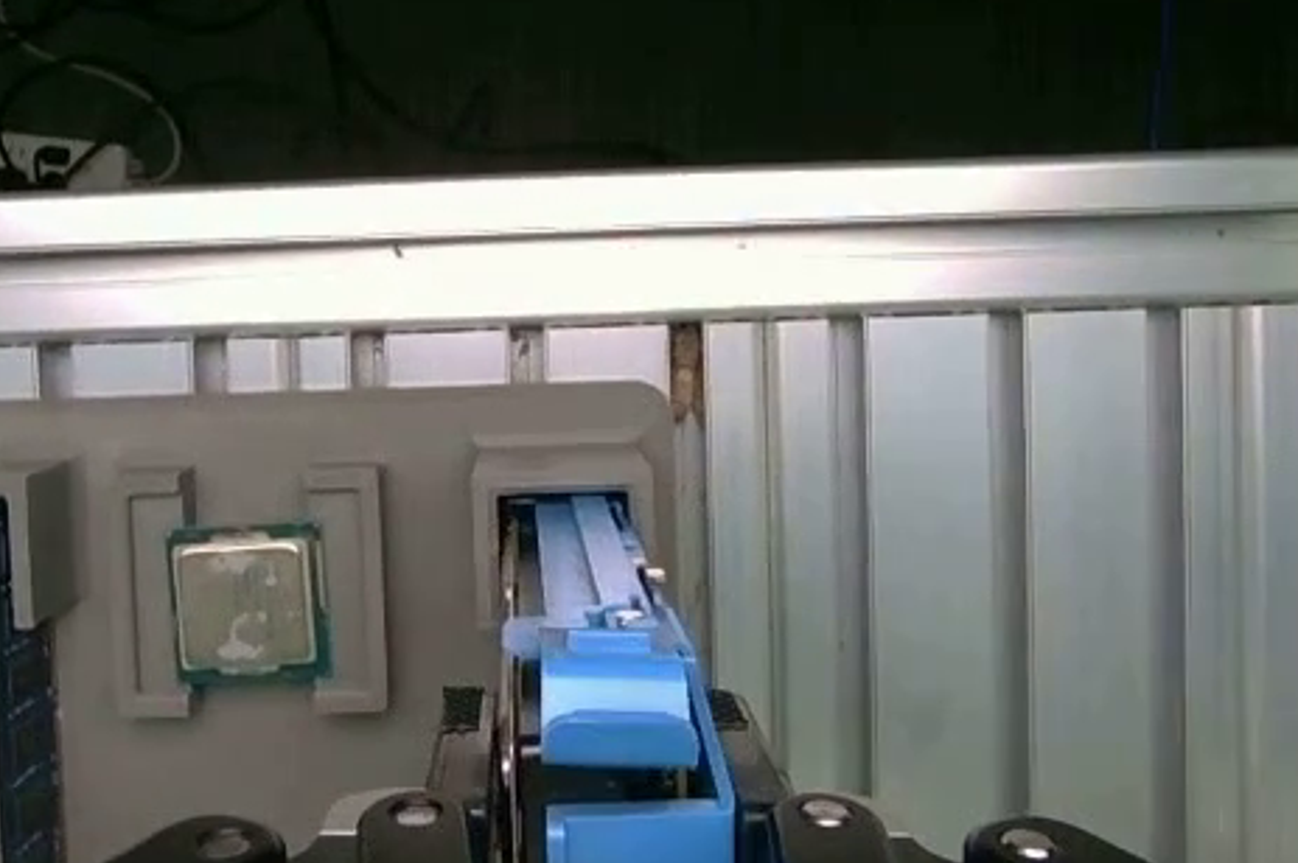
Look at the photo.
width of the processor chip in scene: 1.4 inches
range to the processor chip: 10.3 inches
the disk depth value: 7.5 inches
the grey parts tray depth estimate: 10.7 inches
